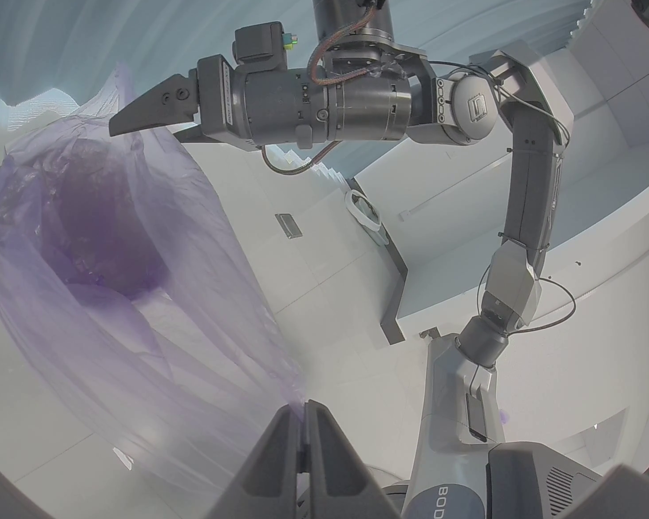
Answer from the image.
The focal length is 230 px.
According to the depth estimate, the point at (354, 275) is 1.245 m from the camera.
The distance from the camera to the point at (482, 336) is 0.336 m.
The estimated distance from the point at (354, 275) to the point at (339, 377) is 0.618 m.
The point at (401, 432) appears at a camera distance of 0.853 m.
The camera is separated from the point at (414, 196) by 1.974 m.
